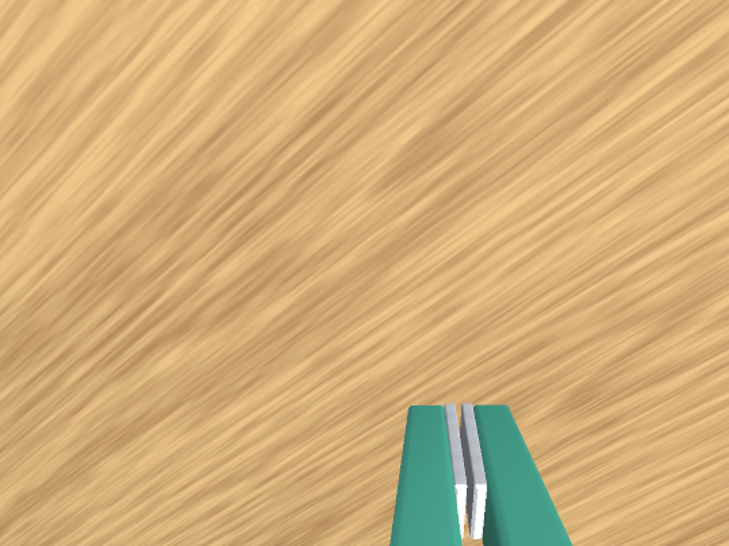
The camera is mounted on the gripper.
Question: Determine the additional camera distance of the spot at (88, 346) over the spot at (660, 119).
Answer: 2.5 centimeters.

Question: Determine the additional camera distance of the spot at (76, 493) over the spot at (346, 179).
[A] 3.6 centimeters [B] 2.2 centimeters
Answer: [A] 3.6 centimeters

Question: what depth is the spot at (150, 196) at
[A] 21.3 centimeters [B] 6.6 centimeters [C] 9.7 centimeters [D] 14.4 centimeters
Answer: [C] 9.7 centimeters

